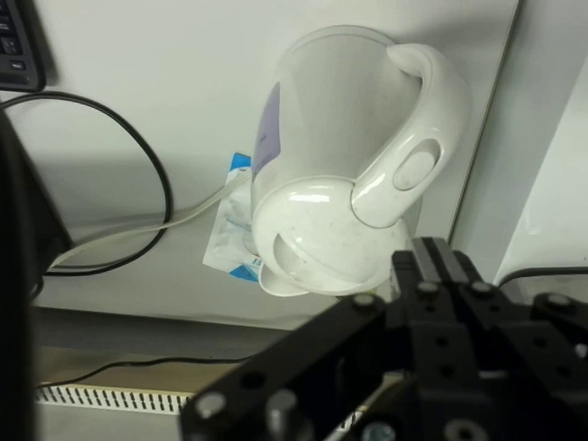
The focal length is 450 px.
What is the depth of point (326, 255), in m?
0.295
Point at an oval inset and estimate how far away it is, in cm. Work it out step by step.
Position in the image: (416, 169)
Opposite edges: (395, 187), (437, 146)
Size in the image = √((437 − 395)² + (187 − 146)²) = 59 px
Actual size ≈ 3.3 cm
Depth = focal length × actual size / size in the image = 450 × 3.3 / 59 = 25.2 cm
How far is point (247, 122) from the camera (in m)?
0.496
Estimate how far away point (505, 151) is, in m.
0.429
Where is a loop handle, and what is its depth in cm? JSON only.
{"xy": [443, 92], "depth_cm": 25.1}
